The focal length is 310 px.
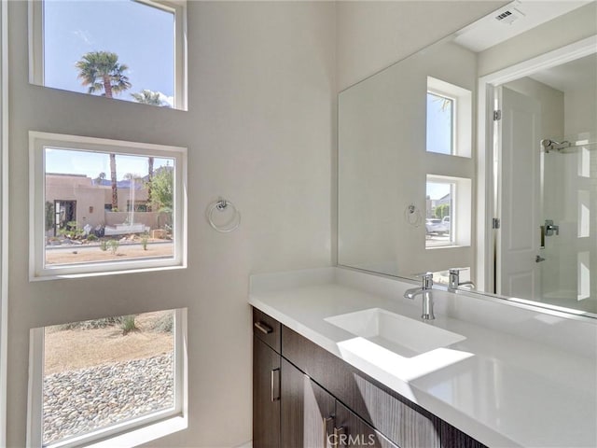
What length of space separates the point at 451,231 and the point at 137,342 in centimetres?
158

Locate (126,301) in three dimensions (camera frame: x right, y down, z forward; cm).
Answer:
(-78, 35, 142)

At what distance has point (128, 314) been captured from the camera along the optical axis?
143cm

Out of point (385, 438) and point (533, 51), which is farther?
point (533, 51)

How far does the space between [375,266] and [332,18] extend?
1.61 meters

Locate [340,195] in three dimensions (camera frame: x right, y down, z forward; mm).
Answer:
(268, -184, 2023)

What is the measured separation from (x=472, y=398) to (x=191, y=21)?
6.20 ft

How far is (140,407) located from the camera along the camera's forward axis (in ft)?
5.04

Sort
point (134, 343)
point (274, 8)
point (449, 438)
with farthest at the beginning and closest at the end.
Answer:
1. point (274, 8)
2. point (134, 343)
3. point (449, 438)

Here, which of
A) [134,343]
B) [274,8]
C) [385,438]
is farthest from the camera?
[274,8]

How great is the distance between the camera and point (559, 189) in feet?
3.49

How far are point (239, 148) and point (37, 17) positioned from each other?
0.96 metres

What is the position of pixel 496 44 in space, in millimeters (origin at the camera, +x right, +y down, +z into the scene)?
(781, -708, 1236)

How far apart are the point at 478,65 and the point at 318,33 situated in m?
1.06

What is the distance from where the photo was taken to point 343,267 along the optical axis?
2004 mm

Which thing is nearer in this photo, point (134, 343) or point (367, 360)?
point (367, 360)

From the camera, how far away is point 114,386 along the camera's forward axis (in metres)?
1.48

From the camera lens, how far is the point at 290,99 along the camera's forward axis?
186 centimetres

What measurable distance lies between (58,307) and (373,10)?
7.03ft

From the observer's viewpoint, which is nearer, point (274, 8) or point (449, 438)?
point (449, 438)

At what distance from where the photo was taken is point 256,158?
1746mm

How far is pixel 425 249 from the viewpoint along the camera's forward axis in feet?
5.07

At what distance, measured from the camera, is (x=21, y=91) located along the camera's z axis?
1.21 metres
